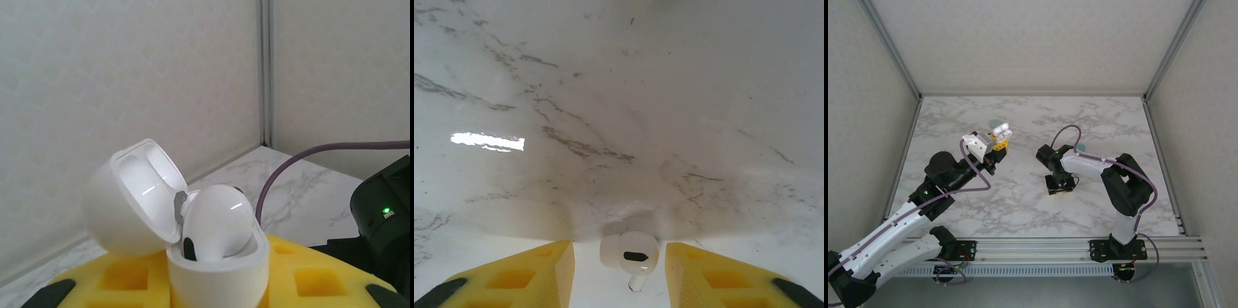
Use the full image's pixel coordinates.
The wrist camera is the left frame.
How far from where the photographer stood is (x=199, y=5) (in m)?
0.692

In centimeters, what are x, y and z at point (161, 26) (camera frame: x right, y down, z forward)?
(-9.1, -26.8, 64.4)

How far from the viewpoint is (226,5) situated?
0.743m

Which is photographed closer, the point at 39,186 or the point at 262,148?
the point at 39,186

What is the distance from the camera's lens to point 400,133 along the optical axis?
0.685m

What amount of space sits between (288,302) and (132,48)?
2.068 ft

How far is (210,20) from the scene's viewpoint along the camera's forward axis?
72.5cm

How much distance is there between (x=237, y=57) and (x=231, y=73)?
47mm

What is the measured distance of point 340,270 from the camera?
0.064 m

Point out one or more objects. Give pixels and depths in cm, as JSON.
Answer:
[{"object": "white charging case", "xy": [219, 289], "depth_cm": 5.4}]

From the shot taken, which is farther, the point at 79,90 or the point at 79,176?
the point at 79,176

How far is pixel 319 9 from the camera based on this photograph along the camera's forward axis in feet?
2.378

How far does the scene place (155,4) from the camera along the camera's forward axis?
24.37 inches

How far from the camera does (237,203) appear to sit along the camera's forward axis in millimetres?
63

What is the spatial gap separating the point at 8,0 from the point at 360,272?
575mm

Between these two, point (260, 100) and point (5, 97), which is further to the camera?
point (260, 100)

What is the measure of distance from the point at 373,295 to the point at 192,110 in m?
0.730

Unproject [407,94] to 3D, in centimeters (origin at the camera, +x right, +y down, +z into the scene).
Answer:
(44.4, -13.0, 64.6)
